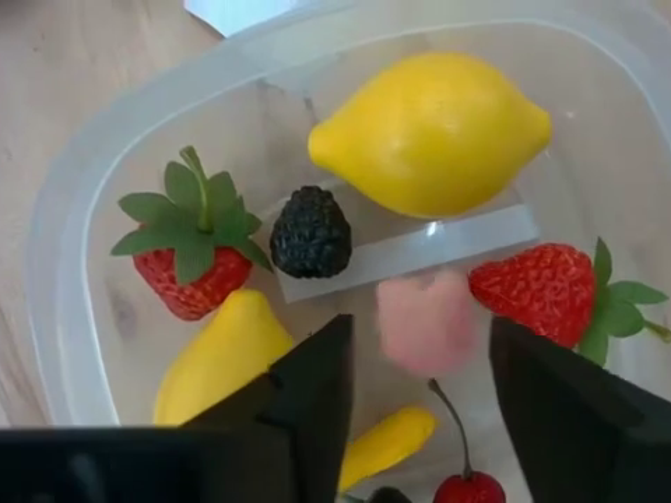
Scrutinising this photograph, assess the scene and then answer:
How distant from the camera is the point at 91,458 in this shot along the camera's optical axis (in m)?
0.037

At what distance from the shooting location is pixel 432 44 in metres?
0.185

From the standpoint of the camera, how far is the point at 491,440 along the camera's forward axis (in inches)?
6.91

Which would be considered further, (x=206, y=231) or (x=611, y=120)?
(x=611, y=120)

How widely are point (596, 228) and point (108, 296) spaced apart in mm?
205

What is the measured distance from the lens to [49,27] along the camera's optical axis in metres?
0.201

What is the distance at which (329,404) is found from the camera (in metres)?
0.075

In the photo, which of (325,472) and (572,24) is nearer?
(325,472)

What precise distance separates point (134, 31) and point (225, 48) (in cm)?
4.0

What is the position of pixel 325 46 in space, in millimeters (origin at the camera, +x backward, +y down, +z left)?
(-185, -83, 4)

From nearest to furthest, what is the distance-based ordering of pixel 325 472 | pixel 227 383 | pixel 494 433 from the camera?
pixel 325 472
pixel 227 383
pixel 494 433

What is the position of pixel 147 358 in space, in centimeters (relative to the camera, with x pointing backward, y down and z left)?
(-19.6, 4.5, 7.8)

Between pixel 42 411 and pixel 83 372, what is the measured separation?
0.024 metres

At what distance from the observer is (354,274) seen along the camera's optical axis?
165 millimetres

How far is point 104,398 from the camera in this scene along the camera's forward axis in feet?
0.649

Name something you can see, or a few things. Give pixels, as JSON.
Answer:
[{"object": "tupperware", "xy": [52, 266]}]

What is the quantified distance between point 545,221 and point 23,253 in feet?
0.714

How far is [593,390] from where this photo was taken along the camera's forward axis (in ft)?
0.209
